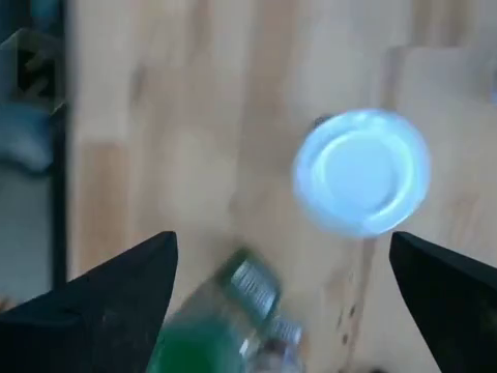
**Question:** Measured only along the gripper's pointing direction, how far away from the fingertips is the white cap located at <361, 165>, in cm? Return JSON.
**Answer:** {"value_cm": 1.6}

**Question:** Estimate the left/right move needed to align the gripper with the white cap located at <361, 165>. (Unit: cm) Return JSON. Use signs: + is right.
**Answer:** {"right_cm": 2.7}

